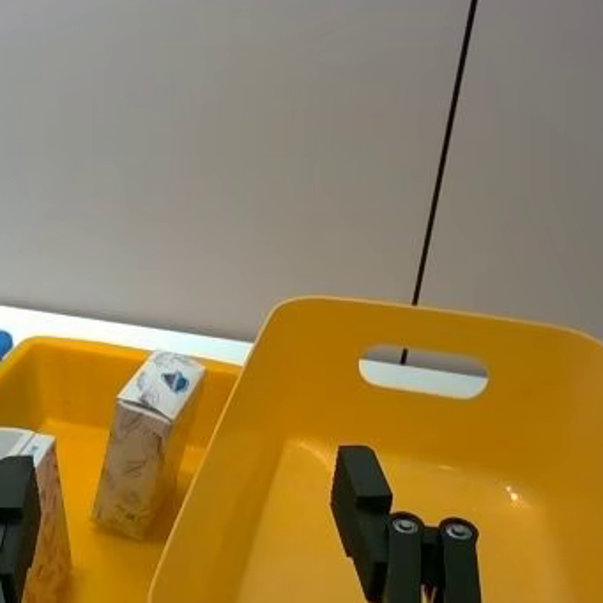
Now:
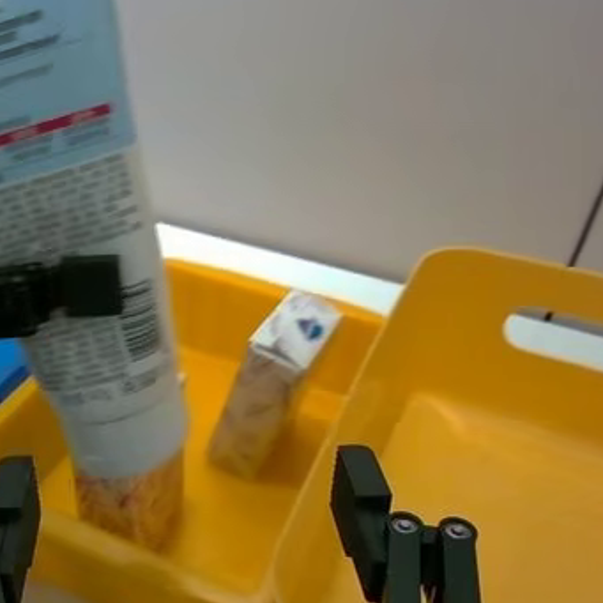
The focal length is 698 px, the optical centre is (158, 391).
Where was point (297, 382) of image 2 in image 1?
[168, 434]
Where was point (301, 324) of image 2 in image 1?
[166, 378]
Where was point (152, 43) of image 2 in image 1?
[8, 140]
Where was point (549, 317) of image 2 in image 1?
[403, 360]
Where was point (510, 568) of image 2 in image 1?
hidden
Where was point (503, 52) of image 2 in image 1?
[320, 126]
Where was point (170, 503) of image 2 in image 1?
[57, 571]
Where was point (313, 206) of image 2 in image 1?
[177, 278]
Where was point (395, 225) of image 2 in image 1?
[253, 289]
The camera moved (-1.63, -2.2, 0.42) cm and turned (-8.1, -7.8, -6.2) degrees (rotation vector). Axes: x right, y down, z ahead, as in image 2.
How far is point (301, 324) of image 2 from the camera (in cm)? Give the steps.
In image 1: (166, 378)
Lens distortion: small
Without the rotation = (166, 378) rotated by (8.1, 7.8, 6.2) degrees = (269, 284)
Shift in y = 284 − 324 = -40 px
Pixels from centre = 284 − 391 = -107 px
Depth = (focal length × move down − pixels from centre × move ahead) ÷ shift = (698 × (-2.2) − (-107) × 0.42) ÷ (-40) = (-1535.6 − (-44.94)) ÷ (-40) = -1490.66 ÷ (-40) = 37.3 cm
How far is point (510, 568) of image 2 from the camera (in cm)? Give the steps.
In image 1: hidden, so can't triangulate
Depth ≈ 38.4 cm
